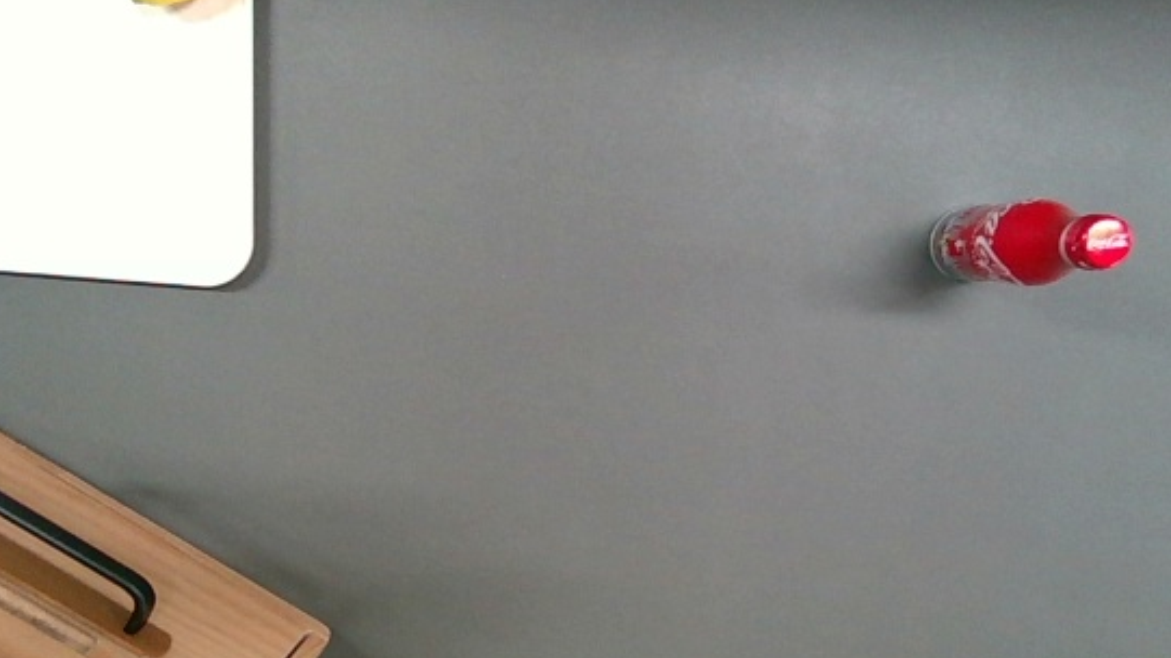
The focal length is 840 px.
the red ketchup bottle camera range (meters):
0.460
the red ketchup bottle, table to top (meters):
0.177
